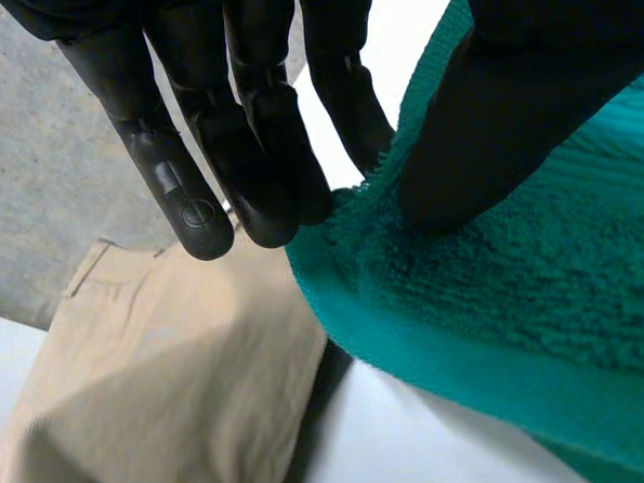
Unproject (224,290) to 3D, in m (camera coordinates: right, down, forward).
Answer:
(-0.051, 0.026, 0.222)

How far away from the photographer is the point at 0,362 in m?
0.464

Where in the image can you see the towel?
[514,302]

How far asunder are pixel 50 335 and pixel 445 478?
1.051ft

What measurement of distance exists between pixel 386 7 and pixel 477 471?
1.385 ft

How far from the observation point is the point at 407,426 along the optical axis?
0.174m

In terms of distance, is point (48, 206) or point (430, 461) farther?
point (48, 206)

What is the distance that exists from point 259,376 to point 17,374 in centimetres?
41.9

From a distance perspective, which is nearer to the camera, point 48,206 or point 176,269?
point 176,269

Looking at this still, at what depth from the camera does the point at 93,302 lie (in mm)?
334

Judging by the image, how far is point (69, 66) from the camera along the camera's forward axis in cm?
48.6

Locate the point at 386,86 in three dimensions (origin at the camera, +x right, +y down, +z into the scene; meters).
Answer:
(0.052, -0.125, 0.343)

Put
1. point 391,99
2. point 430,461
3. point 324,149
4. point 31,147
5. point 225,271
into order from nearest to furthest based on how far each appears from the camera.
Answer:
point 430,461 → point 225,271 → point 391,99 → point 324,149 → point 31,147

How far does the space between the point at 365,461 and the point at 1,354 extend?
1.589ft

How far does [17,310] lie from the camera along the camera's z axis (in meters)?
0.542

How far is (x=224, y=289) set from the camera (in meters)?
0.223

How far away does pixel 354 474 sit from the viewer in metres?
0.180

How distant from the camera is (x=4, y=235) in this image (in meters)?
0.512
